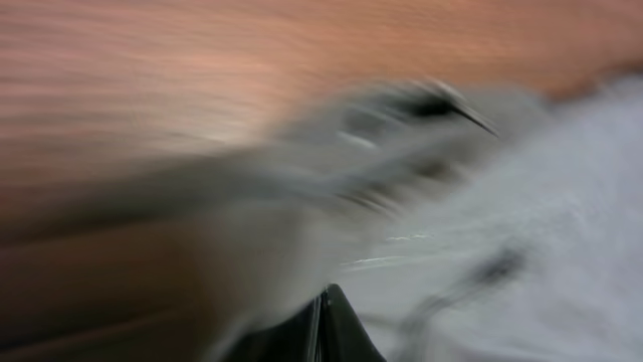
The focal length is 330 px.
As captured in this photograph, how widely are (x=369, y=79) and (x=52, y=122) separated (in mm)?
109

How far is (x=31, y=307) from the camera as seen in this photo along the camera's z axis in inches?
3.48

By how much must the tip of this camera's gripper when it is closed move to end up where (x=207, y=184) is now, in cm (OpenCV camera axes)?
(-3.7, -3.3, 1.3)

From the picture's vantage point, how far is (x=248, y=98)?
0.365 ft

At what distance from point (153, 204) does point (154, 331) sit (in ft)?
0.134

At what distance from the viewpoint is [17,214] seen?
0.081 m

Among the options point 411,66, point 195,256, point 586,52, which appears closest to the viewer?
point 195,256

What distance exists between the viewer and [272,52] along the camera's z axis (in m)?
0.118

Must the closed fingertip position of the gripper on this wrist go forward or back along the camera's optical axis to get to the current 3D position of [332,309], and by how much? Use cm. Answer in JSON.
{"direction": "back", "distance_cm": 2.1}

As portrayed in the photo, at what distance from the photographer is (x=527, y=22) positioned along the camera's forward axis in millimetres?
205

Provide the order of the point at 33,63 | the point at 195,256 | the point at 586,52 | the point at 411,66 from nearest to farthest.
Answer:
the point at 33,63, the point at 195,256, the point at 411,66, the point at 586,52

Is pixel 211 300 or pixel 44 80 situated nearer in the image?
pixel 44 80

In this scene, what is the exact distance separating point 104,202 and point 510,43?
0.719 feet

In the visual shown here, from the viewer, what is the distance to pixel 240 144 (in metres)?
0.111

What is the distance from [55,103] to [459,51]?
0.171 meters

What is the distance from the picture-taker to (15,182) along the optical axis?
8.0 cm

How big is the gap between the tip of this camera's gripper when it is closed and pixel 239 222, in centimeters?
3.9

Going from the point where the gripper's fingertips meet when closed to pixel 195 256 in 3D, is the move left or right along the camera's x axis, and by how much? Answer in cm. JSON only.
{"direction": "left", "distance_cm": 4.1}

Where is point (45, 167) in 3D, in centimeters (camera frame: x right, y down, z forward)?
(-7.1, -0.4, 8.3)

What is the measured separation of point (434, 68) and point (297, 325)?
0.137m

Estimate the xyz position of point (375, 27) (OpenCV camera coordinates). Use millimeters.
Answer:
(23, -68, 143)

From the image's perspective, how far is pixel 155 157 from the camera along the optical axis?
96mm

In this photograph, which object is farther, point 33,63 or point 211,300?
point 211,300

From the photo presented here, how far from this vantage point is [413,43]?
0.153 metres

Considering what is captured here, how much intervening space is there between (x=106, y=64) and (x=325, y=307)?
0.090 metres

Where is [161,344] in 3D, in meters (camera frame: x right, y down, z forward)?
(-0.052, 0.053, 0.105)
